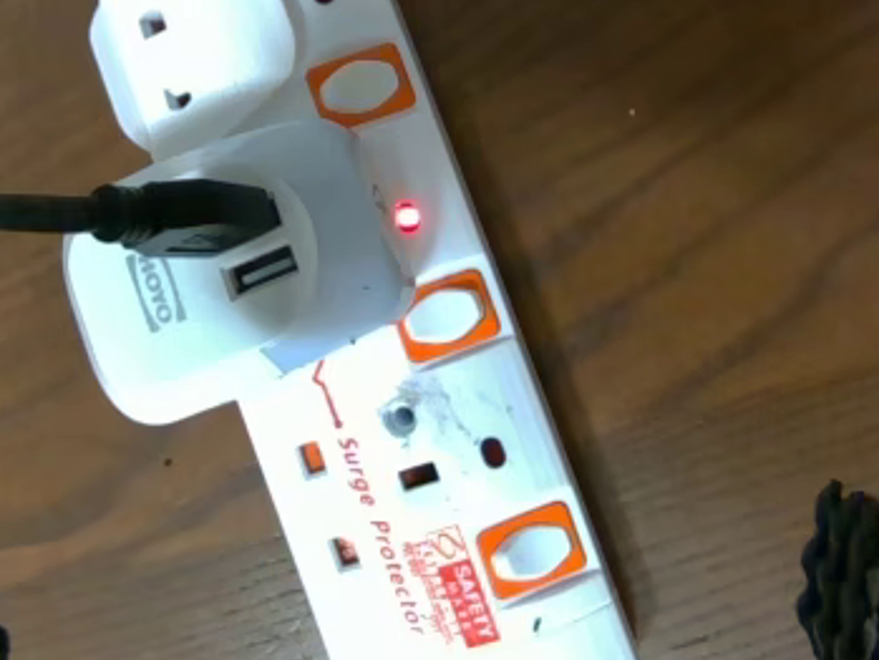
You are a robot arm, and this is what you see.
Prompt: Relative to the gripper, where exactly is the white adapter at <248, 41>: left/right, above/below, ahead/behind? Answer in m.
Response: left by 0.028 m; up by 0.049 m; forward by 0.115 m

